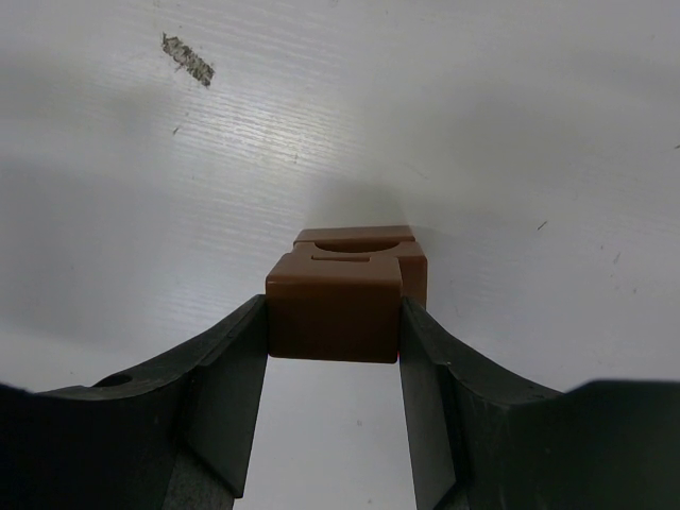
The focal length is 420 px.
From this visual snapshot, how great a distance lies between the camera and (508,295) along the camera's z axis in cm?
23.7

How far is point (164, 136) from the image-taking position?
22.1 centimetres

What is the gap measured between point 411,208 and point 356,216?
3.0 centimetres

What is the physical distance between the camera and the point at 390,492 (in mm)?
275

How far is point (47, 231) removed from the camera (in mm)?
237

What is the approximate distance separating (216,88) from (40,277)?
0.15m

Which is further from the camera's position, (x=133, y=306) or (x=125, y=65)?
(x=133, y=306)

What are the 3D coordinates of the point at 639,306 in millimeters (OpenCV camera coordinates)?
(165, 31, 235)

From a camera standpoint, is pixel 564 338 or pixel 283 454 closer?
pixel 564 338

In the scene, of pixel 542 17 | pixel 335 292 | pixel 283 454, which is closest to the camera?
pixel 335 292

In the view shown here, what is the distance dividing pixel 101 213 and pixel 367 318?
18.1cm

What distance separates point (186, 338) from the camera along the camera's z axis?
0.25 meters

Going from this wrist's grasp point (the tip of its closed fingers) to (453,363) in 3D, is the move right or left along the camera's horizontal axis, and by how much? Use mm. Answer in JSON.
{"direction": "right", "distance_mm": 27}

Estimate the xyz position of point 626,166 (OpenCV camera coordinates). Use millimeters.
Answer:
(145, -45, 216)

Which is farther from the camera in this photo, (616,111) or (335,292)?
(616,111)

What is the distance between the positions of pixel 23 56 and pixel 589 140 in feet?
0.97

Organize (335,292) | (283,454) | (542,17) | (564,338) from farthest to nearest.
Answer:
1. (283,454)
2. (564,338)
3. (542,17)
4. (335,292)

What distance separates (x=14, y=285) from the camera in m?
0.25

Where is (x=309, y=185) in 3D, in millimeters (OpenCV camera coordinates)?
(-21, -36, 225)

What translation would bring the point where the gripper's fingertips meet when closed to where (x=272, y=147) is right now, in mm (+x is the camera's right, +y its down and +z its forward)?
(-35, -75, 71)

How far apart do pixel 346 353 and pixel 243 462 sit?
45 millimetres

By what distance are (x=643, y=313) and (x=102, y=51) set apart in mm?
327

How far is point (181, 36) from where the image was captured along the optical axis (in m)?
0.21

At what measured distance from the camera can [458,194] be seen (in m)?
0.22

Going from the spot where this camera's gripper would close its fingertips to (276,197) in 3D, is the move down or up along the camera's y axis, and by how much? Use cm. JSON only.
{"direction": "up", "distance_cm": 4.9}

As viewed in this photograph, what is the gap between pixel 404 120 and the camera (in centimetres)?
21.5

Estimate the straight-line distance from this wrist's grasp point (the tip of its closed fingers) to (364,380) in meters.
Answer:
0.12
